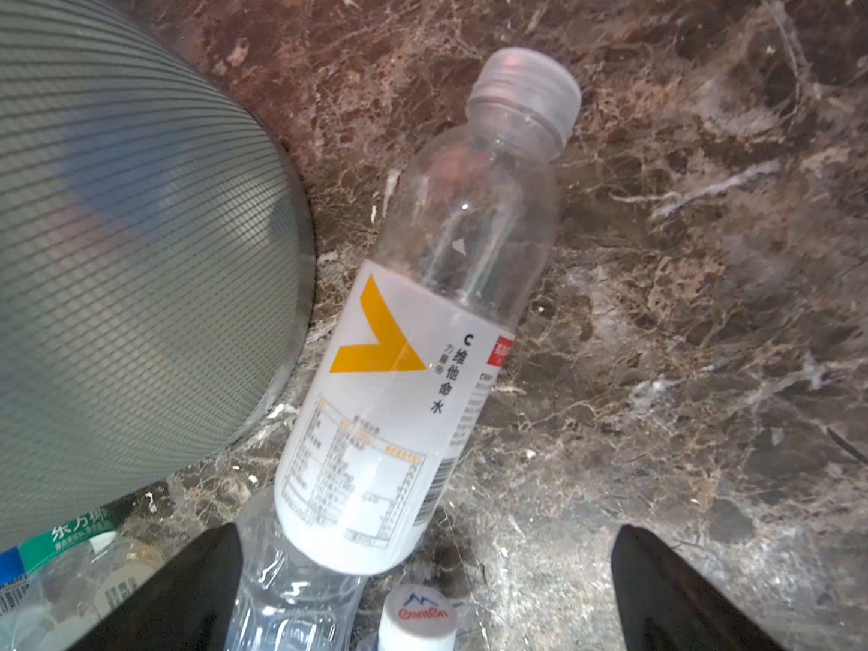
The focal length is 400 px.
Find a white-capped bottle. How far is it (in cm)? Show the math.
Pixel: (422, 337)
Opposite edges: (321, 564), (547, 56)
Span in pixels = sqrt((547 - 321)^2 + (564 - 56)^2) = 556 px
True span ≈ 18.4 cm
Depth = focal length * true span / span in pixels = 400 * 18.4 / 556 = 13.2 cm
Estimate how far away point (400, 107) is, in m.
0.208
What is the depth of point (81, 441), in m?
0.132
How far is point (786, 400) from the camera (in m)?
0.157
